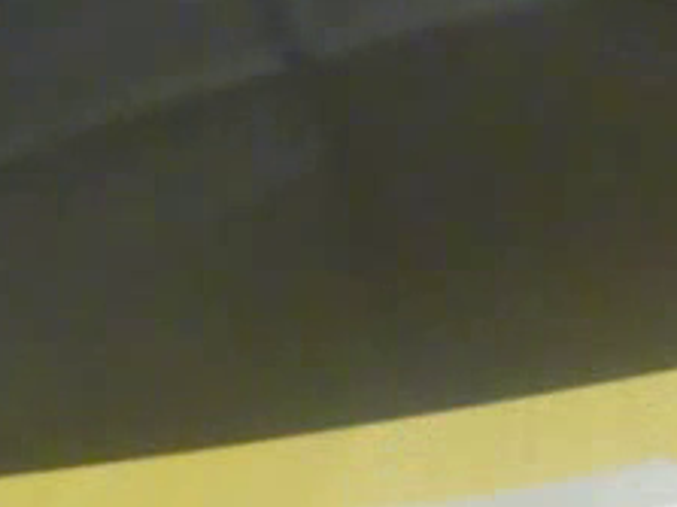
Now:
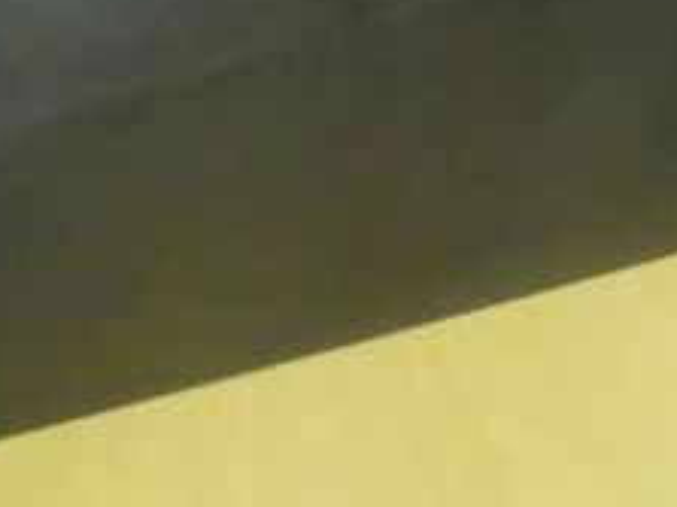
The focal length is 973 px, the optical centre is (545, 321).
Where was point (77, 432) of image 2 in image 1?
[583, 397]
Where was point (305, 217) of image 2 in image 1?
out of view
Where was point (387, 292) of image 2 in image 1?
out of view
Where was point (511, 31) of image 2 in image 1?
out of view
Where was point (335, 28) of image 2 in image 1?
out of view
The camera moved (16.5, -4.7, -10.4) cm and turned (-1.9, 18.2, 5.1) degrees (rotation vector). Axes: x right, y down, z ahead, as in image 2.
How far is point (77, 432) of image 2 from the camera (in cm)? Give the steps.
In image 1: (583, 397)
Lens distortion: too large to triangulate
Depth ≈ 55.2 cm
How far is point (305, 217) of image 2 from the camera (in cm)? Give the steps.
In image 1: out of view, so can't triangulate
Depth ≈ 61.8 cm
